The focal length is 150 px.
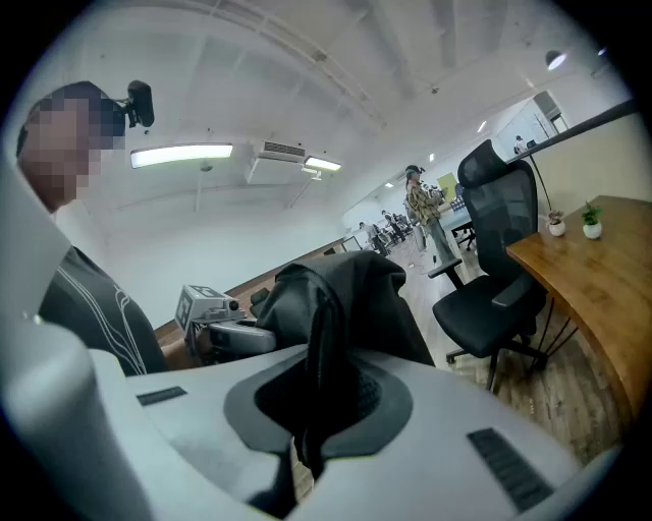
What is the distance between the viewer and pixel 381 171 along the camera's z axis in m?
3.79

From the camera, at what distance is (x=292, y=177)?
9.869ft

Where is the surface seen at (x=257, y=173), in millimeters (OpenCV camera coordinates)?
(-1115, -1460, 2164)

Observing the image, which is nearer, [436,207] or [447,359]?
[447,359]

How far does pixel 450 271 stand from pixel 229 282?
3151 mm

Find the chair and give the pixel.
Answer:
[499,294]

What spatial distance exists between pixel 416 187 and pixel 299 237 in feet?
9.30

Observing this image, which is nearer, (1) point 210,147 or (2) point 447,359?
(2) point 447,359

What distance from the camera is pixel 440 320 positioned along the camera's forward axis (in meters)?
0.70

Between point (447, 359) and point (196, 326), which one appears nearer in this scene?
point (196, 326)

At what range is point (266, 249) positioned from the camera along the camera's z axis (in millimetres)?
3225

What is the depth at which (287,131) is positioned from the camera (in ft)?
7.46

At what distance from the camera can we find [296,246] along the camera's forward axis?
376.0 centimetres

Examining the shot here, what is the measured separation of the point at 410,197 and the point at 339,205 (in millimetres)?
3307

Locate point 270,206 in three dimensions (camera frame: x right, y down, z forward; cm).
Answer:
(-135.5, -139.9, 350.2)

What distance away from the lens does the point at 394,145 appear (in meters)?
3.31

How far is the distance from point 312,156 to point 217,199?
2.10 meters

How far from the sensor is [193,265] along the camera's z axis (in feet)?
7.21
